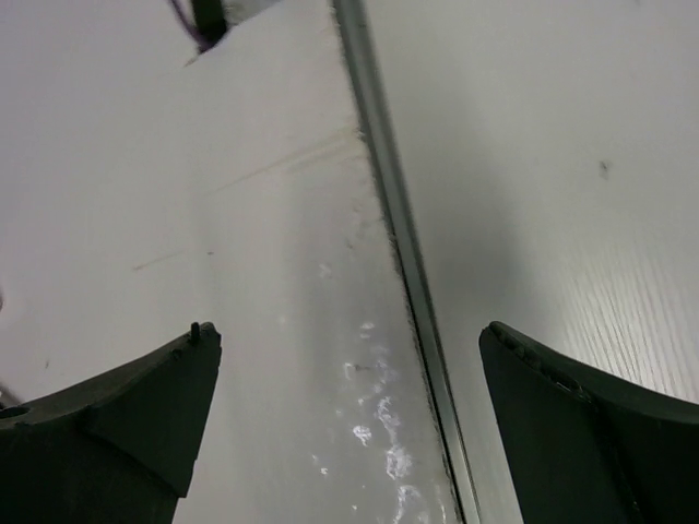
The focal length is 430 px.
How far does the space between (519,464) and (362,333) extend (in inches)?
7.06

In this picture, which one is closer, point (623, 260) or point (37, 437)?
point (37, 437)

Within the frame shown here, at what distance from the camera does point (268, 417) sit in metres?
0.315

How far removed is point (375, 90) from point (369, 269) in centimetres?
12.6

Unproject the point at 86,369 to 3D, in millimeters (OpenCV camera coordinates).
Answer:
(-250, 97, 396)

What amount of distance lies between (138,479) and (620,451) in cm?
9.4

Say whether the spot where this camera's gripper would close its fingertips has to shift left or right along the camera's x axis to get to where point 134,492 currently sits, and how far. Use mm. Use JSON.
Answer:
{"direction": "left", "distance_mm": 45}

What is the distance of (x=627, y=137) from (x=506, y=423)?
0.197 m

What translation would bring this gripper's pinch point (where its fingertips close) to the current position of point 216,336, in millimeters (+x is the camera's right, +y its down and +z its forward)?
(-45, 1, -3)

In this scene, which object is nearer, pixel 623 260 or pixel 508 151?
pixel 623 260

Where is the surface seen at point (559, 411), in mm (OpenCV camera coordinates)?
(44, 32, 92)

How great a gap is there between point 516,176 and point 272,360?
210 mm

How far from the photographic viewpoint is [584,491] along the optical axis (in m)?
0.083

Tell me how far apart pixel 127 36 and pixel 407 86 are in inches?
11.37

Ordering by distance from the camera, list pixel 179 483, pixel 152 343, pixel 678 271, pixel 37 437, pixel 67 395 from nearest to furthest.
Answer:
pixel 37 437
pixel 67 395
pixel 179 483
pixel 678 271
pixel 152 343

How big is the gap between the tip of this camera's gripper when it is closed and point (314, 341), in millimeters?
160

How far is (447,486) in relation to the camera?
0.264m

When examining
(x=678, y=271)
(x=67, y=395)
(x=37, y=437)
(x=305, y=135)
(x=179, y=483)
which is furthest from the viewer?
(x=305, y=135)

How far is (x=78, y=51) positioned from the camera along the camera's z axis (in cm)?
42.7

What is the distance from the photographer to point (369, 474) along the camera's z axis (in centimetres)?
28.3

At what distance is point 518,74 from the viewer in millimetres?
264

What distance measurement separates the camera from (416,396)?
27.4 cm

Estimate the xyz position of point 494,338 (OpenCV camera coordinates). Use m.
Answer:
(0.044, 0.023, 0.134)

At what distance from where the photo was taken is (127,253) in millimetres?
383

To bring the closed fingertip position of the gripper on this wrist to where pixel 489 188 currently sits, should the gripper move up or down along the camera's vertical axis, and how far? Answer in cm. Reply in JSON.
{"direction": "up", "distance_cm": 7.1}

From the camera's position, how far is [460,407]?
10.47 inches
